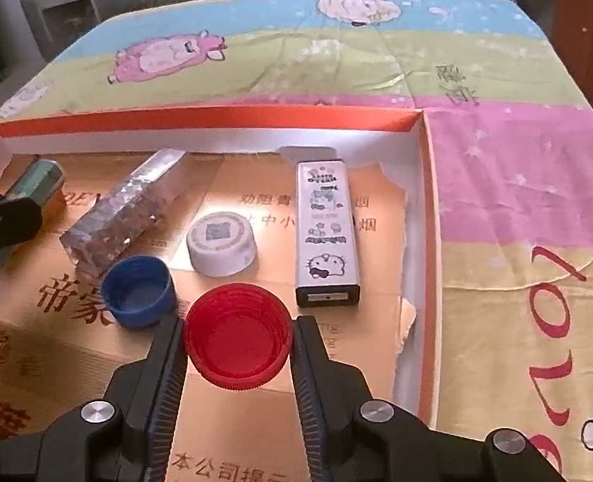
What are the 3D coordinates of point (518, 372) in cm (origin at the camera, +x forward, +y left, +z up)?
(14.8, -8.6, -5.1)

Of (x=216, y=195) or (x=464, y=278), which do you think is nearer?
(x=464, y=278)

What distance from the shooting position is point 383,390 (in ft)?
0.48

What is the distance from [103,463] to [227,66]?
1.063 ft

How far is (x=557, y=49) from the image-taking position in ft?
2.46

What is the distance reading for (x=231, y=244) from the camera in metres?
0.18

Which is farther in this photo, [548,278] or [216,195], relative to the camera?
[216,195]

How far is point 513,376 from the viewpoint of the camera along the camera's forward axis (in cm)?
14.7

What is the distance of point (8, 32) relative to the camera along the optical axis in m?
2.11

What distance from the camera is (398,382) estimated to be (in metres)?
0.15

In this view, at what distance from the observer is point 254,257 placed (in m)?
0.19

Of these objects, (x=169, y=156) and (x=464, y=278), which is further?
(x=169, y=156)

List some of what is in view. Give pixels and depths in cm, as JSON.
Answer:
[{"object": "blue cap", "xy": [138, 293], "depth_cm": 17.5}, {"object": "white cap", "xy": [222, 252], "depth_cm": 17.9}, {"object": "red cap", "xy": [240, 346], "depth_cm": 11.7}, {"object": "sheep-print cloth", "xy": [534, 183], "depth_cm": 21.3}]

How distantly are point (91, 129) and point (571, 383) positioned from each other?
0.29 metres

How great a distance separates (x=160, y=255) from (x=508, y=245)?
0.16 m

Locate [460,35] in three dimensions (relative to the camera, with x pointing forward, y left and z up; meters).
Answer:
(0.345, -0.153, 0.180)

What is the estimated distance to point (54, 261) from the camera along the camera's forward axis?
7.80 inches

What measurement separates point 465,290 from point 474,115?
13.8cm
